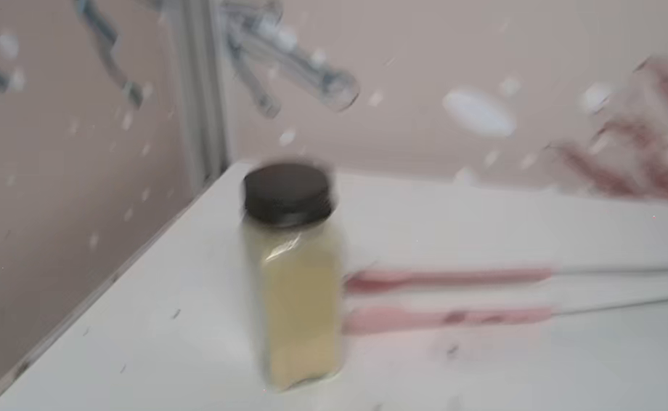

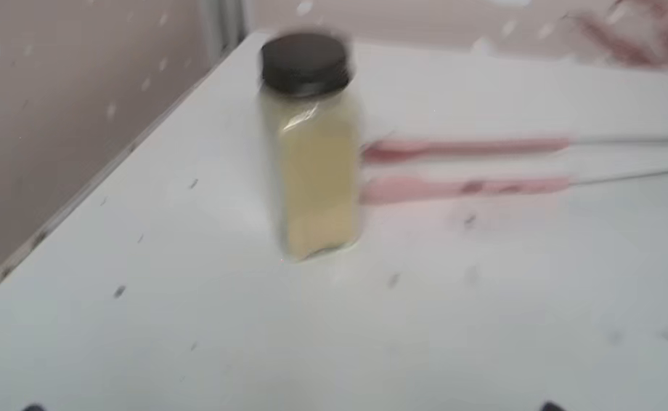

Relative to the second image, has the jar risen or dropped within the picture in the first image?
dropped
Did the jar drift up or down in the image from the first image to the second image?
up
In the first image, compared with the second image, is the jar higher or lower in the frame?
lower
